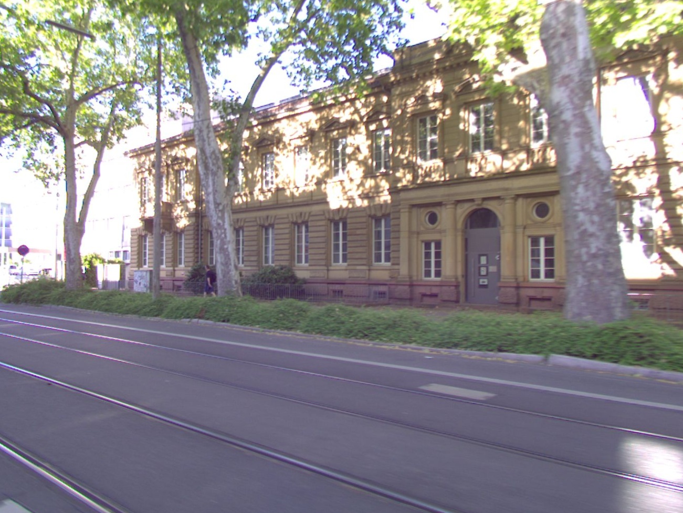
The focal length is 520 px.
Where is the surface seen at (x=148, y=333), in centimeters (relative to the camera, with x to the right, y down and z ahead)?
(-470, 183, 1228)

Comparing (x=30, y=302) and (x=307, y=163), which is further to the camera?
(x=307, y=163)

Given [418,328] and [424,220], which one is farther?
[424,220]

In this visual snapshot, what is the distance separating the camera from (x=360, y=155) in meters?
26.3

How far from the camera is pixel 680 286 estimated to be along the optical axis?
18701 mm

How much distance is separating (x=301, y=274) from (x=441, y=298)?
8.63 meters

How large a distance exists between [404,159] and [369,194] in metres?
2.45

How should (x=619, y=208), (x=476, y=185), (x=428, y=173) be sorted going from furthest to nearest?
(x=428, y=173) → (x=476, y=185) → (x=619, y=208)

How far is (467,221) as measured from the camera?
22742mm

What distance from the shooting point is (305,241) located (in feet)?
113

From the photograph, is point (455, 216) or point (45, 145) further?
point (45, 145)

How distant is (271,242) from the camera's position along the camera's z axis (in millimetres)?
30117

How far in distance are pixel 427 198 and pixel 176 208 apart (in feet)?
60.8

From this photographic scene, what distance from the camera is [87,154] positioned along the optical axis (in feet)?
95.3

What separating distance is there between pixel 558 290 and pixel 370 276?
8467mm

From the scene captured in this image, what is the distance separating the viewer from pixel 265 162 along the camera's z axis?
30.6 metres

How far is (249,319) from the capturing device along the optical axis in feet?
46.9

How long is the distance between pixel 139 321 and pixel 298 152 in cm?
1598

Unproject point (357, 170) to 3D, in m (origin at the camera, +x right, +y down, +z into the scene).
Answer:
(0.73, -4.18, 26.35)

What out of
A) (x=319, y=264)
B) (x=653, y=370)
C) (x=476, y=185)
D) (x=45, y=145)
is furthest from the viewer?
(x=45, y=145)

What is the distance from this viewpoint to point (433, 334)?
11458 millimetres

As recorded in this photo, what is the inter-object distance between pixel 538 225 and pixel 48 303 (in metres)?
20.6

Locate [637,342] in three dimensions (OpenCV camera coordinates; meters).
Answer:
(4.71, 1.35, 9.19)
